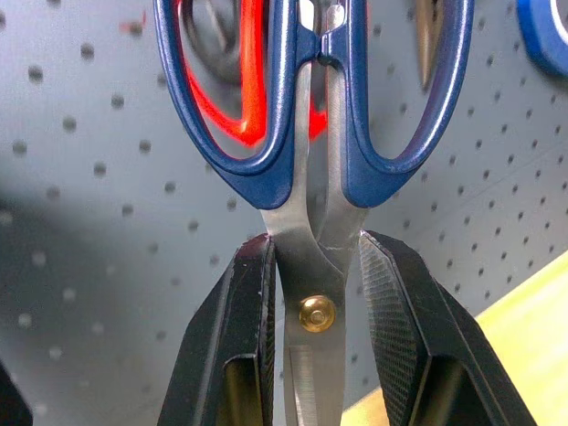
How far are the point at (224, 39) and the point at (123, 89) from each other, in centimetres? 5.4
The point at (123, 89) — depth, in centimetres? 16.9
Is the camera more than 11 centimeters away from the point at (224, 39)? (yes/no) yes
